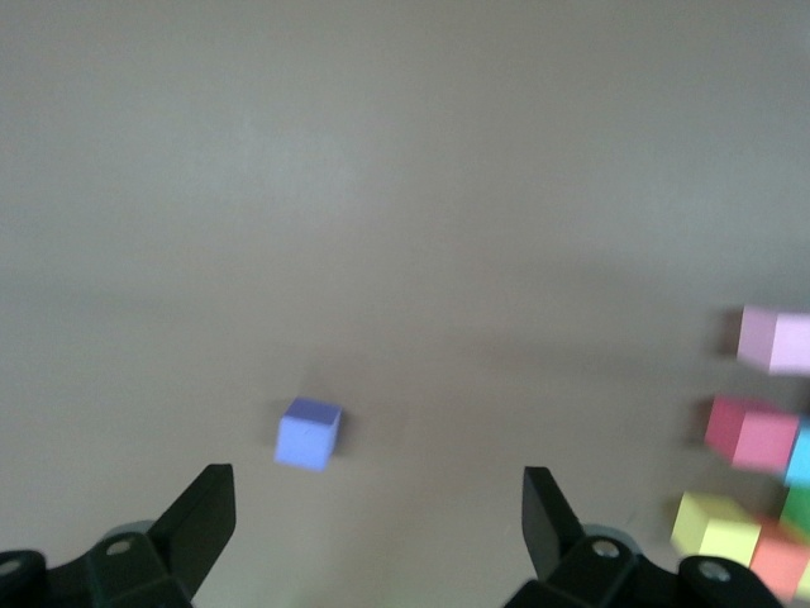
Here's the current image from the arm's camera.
[request] how far ahead along the gripper direction is the light blue block at [308, 427]
[millimeters]
[reply] about 407 millimetres
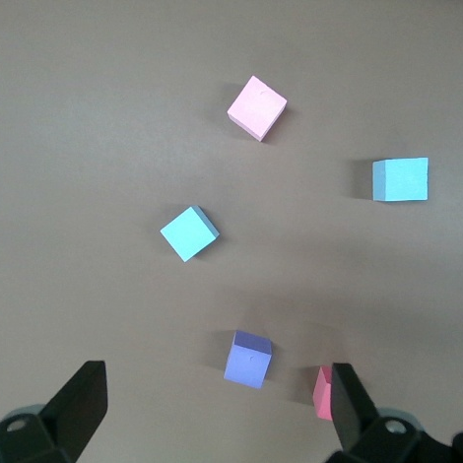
[request] how far ahead along the gripper direction is the purple cube at [251, 350]
[millimeters]
[reply] about 414 millimetres
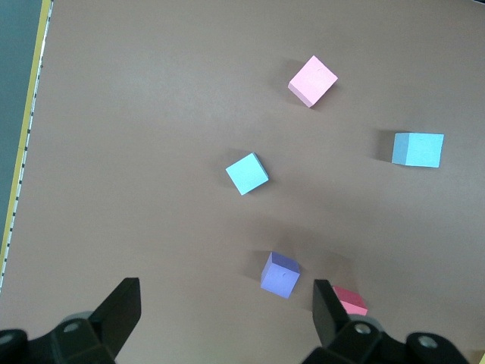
[request] how far ahead along the gripper direction is the purple cube at [280, 274]
[millimeters]
[reply] about 411 millimetres
